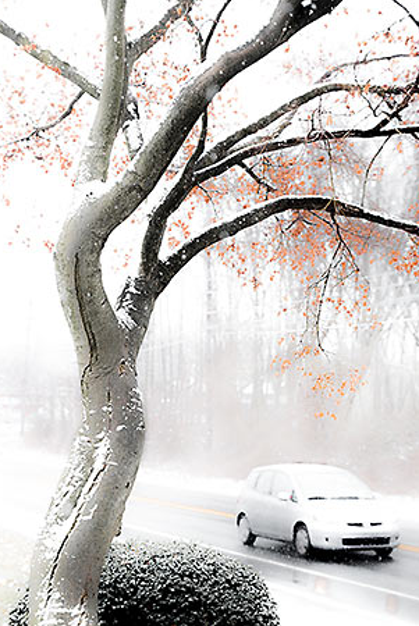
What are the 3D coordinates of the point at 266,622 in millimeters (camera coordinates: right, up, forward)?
(492, -2668, 6196)

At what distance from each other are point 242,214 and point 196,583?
11.2 ft

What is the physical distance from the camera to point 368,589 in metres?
10.8

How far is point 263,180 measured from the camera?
949cm

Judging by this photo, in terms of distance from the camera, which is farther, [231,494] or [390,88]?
[231,494]

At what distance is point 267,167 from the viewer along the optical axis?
9717mm

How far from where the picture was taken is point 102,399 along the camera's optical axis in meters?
6.02

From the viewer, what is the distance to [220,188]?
1194 centimetres

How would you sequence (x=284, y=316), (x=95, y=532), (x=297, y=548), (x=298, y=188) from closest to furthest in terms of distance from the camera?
(x=95, y=532)
(x=298, y=188)
(x=297, y=548)
(x=284, y=316)

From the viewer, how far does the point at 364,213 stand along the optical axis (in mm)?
7281

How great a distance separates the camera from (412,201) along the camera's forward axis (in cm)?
2605

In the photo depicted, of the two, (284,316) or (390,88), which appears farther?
(284,316)

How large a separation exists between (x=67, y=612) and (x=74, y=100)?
235 inches

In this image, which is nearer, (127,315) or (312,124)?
(127,315)

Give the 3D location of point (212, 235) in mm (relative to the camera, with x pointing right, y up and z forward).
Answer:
(26, 728, 6961)

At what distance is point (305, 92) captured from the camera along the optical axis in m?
7.31

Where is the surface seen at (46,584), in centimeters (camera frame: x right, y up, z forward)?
(-127, -212, 561)

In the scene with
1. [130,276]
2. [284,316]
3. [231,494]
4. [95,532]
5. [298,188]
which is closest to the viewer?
[95,532]

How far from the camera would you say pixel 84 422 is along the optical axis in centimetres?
607

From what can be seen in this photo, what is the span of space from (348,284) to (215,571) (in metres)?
23.7

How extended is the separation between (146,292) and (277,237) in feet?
14.7

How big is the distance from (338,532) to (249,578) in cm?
689

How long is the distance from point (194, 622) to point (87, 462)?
1.60 m
